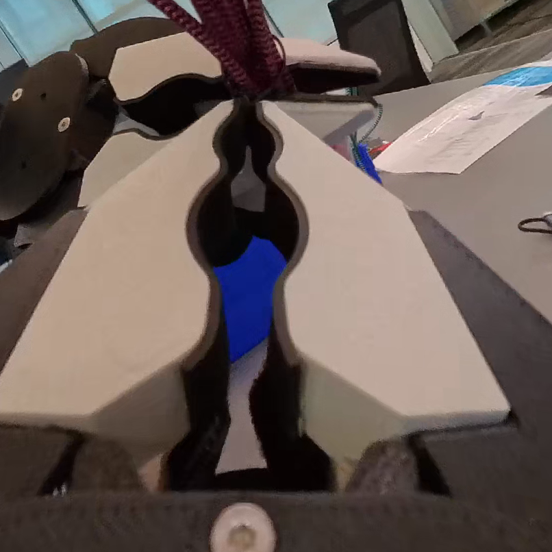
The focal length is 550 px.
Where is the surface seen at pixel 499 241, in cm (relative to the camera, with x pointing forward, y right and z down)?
(45.7, 17.9, -3.5)

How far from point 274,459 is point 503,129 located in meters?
0.495

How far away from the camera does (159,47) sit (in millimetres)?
181

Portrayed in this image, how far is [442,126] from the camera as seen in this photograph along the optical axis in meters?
0.794

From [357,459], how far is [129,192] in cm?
5.6

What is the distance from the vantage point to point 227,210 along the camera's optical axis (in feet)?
0.348

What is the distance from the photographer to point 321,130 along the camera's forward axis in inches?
5.89

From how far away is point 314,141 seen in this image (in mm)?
111

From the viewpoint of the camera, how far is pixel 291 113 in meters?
0.148

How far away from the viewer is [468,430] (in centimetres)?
6.9

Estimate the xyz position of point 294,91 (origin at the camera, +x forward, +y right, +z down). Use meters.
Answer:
(0.153, 0.005, -0.055)

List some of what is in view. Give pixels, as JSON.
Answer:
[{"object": "paper sheet", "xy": [483, 120]}]

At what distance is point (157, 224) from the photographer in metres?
0.091
